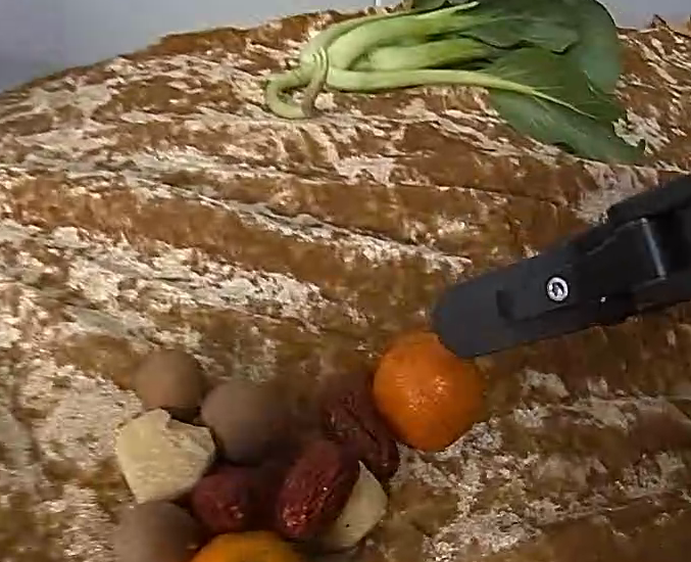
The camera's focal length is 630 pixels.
Q: Not the pixel distance, the real one: how far is the surface at (538,440) from the surface at (158,291) (millimeters)?
A: Around 136mm.
Q: More than 100mm between the camera and the surface at (1,227)?
A: yes
Q: Does the camera see the surface at (538,440) at a greater distance than the surface at (344,99)?
A: no
Q: Tell me the distance between the surface at (344,99) and the surface at (281,372). Answer in millimeters.
A: roughly 177mm
Q: What's the 3D distance the surface at (1,227) to the surface at (253,469) (millimeters)?
A: 146mm
Q: Distance from camera: which is greater, the surface at (253,469) or the surface at (445,66)?
A: The surface at (445,66) is further.
